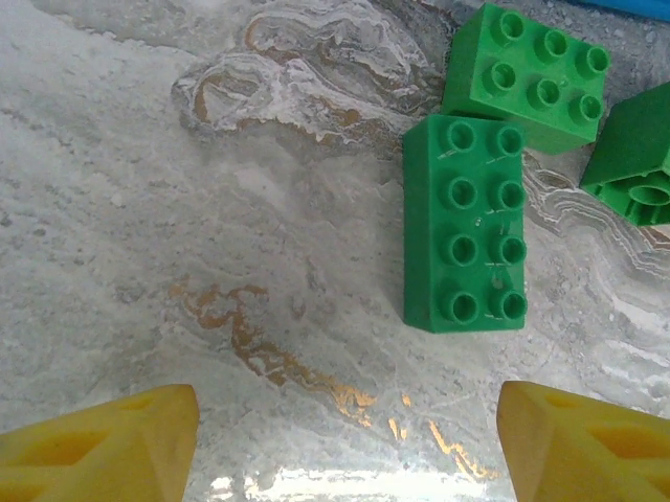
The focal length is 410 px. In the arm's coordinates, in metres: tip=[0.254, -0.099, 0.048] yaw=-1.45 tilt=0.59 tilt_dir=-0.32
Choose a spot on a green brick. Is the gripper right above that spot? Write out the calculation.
Green brick: at (626, 175)
Where the gripper would land: (315, 374)
Error right in the image ≈ 0.101 m
Error up in the image ≈ 0.063 m
Image right, in the arm's axes = (cos(yaw), sin(yaw)) = (cos(-1.45), sin(-1.45)) = (0.121, -0.993)
Image up, in the arm's axes = (-sin(yaw), cos(yaw)) = (0.993, 0.121)
Move = error right · image right + error up · image up = 0.101 · (0.121, -0.993) + 0.063 · (0.993, 0.121) = (0.075, -0.093) m
Target = tip + move = (0.254, -0.099) + (0.075, -0.093) = (0.329, -0.192) m
Length of the move = √(0.075² + (-0.093)²) = 0.119 m
Lined up (within 0.02 m)? 0.119 ≥ 0.02, so no
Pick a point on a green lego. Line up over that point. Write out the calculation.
Green lego: at (517, 70)
Where the gripper would land: (315, 374)
Error right in the image ≈ 0.056 m
Error up in the image ≈ 0.091 m
Image right, in the arm's axes = (cos(yaw), sin(yaw)) = (cos(-1.45), sin(-1.45)) = (0.121, -0.993)
Image up, in the arm's axes = (-sin(yaw), cos(yaw)) = (0.993, 0.121)
Move = error right · image right + error up · image up = 0.056 · (0.121, -0.993) + 0.091 · (0.993, 0.121) = (0.097, -0.045) m
Target = tip + move = (0.254, -0.099) + (0.097, -0.045) = (0.351, -0.144) m
Length of the move = √(0.097² + (-0.045)²) = 0.107 m
Lined up to begin with (within 0.02 m)? 0.107 ≥ 0.02, so no
